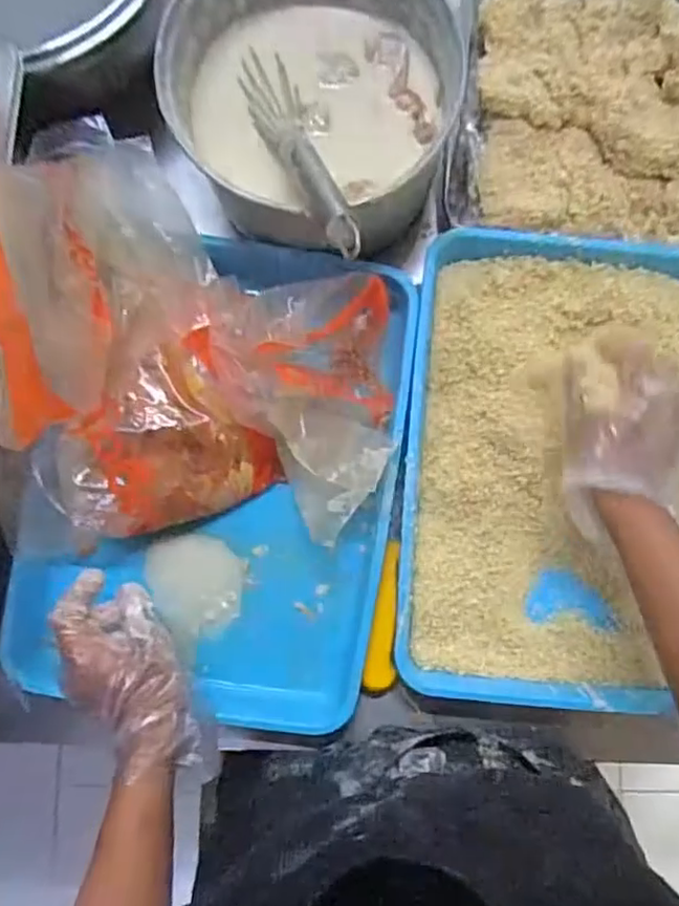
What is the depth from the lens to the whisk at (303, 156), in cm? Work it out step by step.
Edges: (250, 49), (347, 259)
Real size parallel to the image plane ≈ 17.7 cm
Apparent size = √((347 − 250)² + (259 − 49)²) = 231 px
Focal length ≈ 650 px
Distance from the camera = focal length × real size / apparent size = 650 × 17.7 / 231 = 49.8 cm
